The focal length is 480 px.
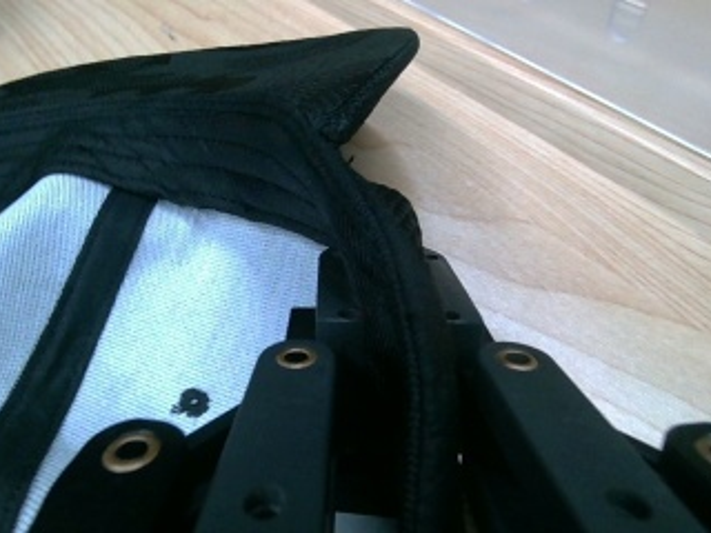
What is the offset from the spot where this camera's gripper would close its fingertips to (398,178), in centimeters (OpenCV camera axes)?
(1.0, -3.8, 6.2)

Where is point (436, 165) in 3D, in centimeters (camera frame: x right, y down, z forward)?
(2.9, -3.7, 17.6)

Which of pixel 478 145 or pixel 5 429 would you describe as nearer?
pixel 5 429

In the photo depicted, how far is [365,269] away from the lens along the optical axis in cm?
9.2

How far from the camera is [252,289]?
152mm

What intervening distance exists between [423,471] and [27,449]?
110 mm

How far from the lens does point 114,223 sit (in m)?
0.167

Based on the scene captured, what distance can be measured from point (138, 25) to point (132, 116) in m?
0.106

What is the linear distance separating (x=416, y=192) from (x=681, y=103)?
92mm

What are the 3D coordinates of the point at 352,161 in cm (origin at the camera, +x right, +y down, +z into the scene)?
(-0.1, -4.0, 18.2)

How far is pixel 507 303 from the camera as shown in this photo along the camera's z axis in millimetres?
146

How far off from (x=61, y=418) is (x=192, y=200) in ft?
0.259

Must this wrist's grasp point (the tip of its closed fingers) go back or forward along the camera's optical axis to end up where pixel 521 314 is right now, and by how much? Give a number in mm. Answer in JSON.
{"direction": "forward", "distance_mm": 32}

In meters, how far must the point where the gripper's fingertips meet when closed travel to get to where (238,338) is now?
0.050

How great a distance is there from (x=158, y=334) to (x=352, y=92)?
0.310ft

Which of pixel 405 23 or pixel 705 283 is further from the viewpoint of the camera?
pixel 405 23

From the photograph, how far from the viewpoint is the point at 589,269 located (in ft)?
0.492

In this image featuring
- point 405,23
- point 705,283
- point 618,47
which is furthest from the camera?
point 405,23

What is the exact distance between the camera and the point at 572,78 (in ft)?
0.617

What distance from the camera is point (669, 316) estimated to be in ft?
0.460

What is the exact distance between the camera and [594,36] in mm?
171

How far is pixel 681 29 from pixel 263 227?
5.66 inches

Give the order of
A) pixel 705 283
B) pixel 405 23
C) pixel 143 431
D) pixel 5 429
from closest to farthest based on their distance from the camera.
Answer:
pixel 143 431
pixel 5 429
pixel 705 283
pixel 405 23

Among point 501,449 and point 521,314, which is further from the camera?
point 521,314

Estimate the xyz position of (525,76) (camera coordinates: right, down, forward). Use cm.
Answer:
(6.8, -7.7, 19.6)

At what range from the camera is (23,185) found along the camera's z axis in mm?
173

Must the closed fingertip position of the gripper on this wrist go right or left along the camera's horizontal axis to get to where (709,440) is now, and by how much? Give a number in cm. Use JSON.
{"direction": "right", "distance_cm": 3.8}
